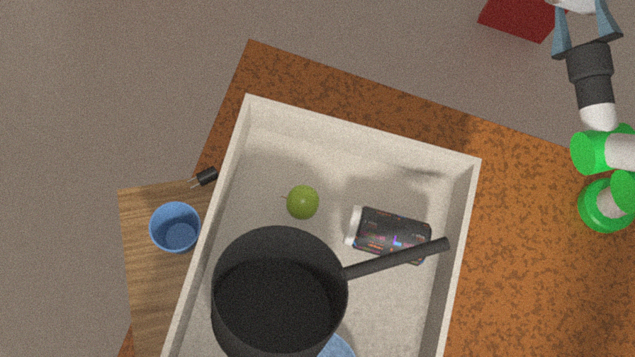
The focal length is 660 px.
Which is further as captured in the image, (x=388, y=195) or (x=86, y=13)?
(x=86, y=13)

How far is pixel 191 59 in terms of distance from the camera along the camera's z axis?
222.6 cm

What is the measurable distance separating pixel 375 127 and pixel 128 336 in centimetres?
55.6

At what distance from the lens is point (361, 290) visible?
43.96 inches

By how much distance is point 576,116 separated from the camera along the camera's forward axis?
7.512 feet

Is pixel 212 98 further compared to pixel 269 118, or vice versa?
pixel 212 98

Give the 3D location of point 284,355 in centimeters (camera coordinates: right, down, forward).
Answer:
(-4.5, 24.2, 90.2)

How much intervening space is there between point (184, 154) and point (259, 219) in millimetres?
1056

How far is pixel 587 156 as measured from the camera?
106.7 cm

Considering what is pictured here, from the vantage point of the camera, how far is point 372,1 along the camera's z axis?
7.712 ft

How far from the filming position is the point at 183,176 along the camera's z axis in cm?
210.8

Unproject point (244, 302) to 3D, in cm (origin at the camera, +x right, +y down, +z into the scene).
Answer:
(-11.6, 19.6, 104.7)

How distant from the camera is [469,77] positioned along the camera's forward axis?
7.536 feet

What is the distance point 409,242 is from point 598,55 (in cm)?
43.5

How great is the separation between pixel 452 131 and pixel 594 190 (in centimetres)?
27.1

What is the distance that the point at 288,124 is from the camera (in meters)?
1.127

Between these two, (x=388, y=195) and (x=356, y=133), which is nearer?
(x=356, y=133)
